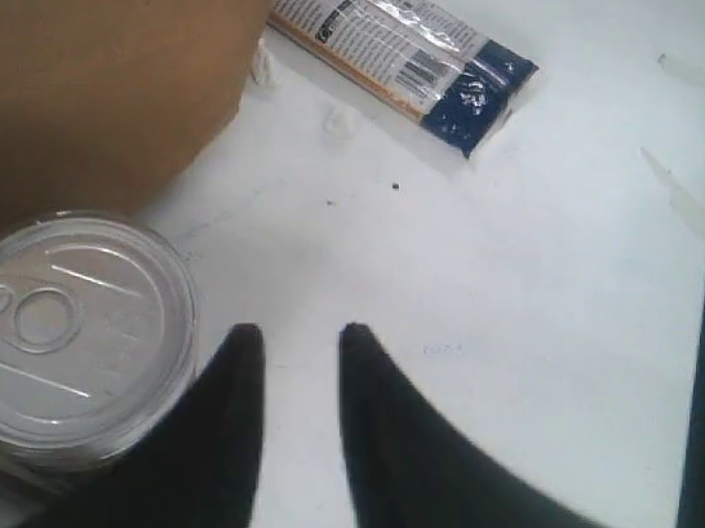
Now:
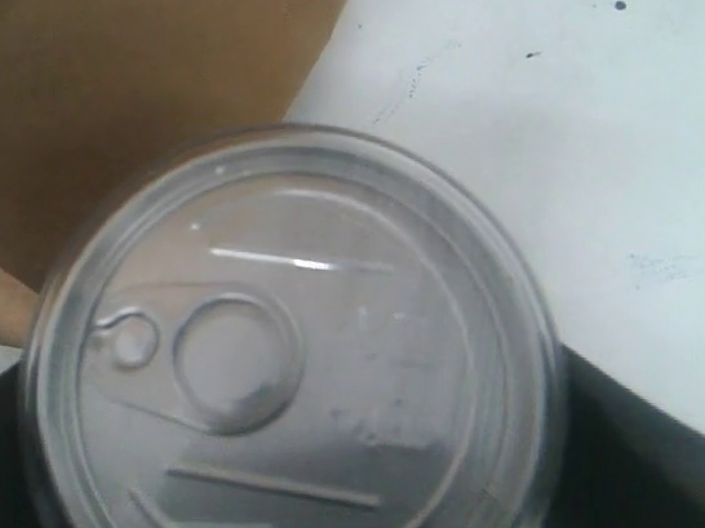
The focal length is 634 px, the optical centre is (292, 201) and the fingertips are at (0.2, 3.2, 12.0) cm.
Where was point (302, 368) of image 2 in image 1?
[78, 331]
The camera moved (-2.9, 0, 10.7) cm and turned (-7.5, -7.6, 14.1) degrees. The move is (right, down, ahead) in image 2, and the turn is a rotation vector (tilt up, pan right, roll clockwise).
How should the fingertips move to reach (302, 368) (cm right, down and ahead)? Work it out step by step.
In image 1: (78, 331)
Lens distortion: small
With the camera's turn undone = (78, 331) rotated by (7.5, 7.6, -14.1) degrees = (197, 280)
Disparity in x = 197 - 302 = -105 px
Pixels from centre = 197 - 292 = -95 px
Depth = (focal length * move right - pixels from centre * move ahead) / disparity = (634 * (-2.9) - (-95) * 10.7) / (-105) = (-1838.6 - (-1016.5)) / (-105) = -822.1 / (-105) = 7.8 cm
Right of the camera = (x - centre x) * depth / focal length = (302 - 292) * 7.8 / 634 = 0.1 cm
Down from the camera = (y - centre y) * depth / focal length = (368 - 201) * 7.8 / 634 = 2.1 cm
Offset = (right, down, depth) - fingertips = (0.1, 2.1, 7.8) - (0.2, 3.2, 12.0) = (-0.1, -1.1, -4.2) cm
Between the fingers? no
